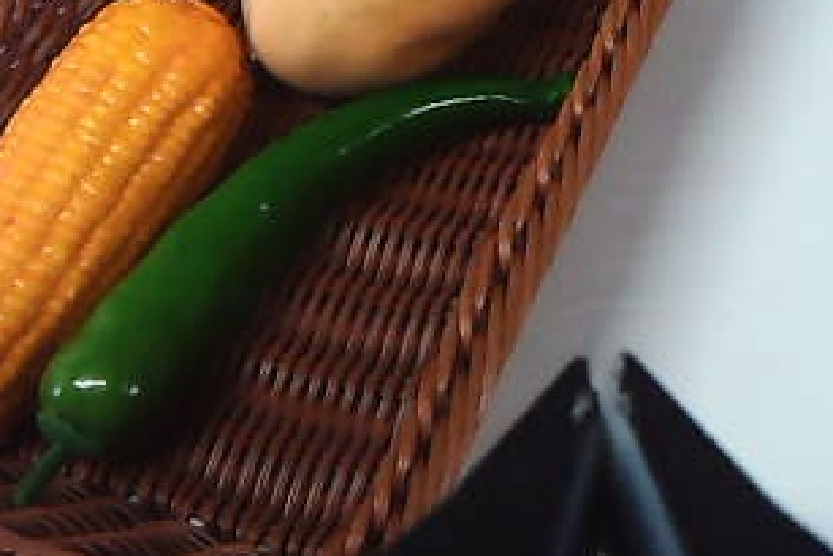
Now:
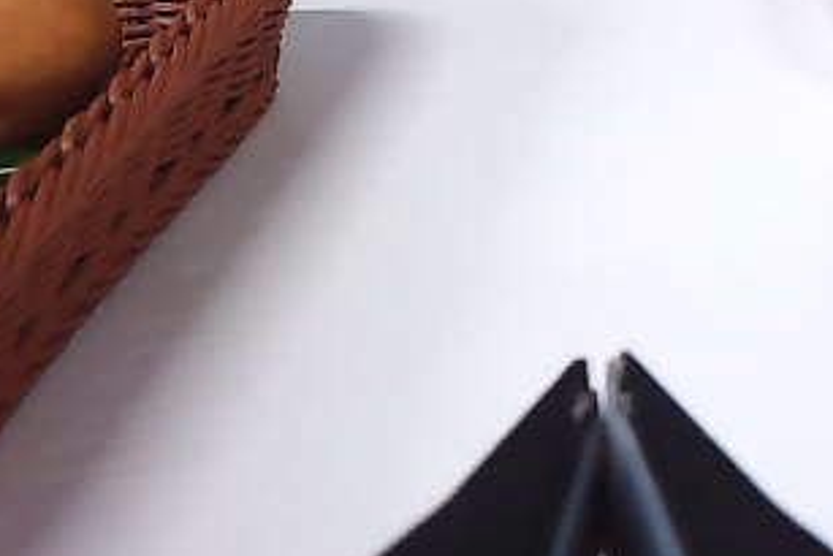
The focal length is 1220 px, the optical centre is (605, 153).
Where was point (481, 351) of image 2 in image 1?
out of view
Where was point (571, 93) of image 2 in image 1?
out of view
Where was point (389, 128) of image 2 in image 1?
[807, 28]
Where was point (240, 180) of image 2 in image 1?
[657, 83]
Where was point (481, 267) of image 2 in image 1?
out of view
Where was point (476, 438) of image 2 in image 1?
out of view
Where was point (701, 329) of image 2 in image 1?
out of view
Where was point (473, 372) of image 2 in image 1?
out of view
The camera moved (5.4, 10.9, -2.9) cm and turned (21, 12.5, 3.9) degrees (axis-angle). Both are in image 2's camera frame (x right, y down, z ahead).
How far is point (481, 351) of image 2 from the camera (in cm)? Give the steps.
Match in image 1: out of view, so can't triangulate
Depth by eye ≈ 30.8 cm
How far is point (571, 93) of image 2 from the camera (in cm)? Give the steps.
Match in image 1: out of view, so can't triangulate
Depth by eye ≈ 41.7 cm
